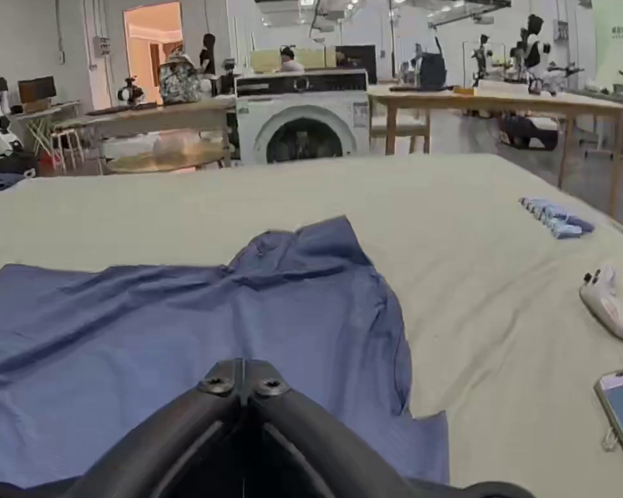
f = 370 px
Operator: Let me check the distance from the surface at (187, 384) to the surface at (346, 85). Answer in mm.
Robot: In the real scene, the surface at (187, 384) and the surface at (346, 85) are separated by 1442 mm, point to point.
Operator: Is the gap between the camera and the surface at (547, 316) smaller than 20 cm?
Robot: No.
